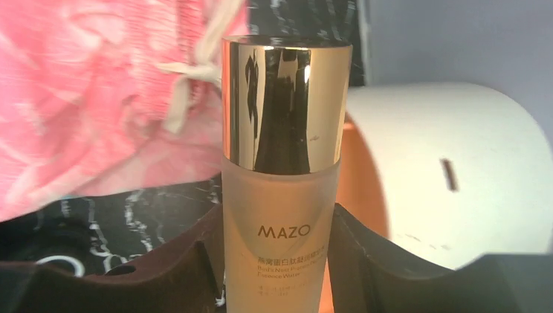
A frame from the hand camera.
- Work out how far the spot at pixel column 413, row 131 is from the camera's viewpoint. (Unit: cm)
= 22.6
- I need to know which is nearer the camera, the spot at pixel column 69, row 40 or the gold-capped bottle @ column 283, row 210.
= gold-capped bottle @ column 283, row 210
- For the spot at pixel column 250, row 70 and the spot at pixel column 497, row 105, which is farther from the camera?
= spot at pixel column 497, row 105
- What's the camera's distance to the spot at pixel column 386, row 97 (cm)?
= 25.4
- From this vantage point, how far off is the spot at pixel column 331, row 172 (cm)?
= 11.1
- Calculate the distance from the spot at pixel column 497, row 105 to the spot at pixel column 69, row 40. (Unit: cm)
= 34.0
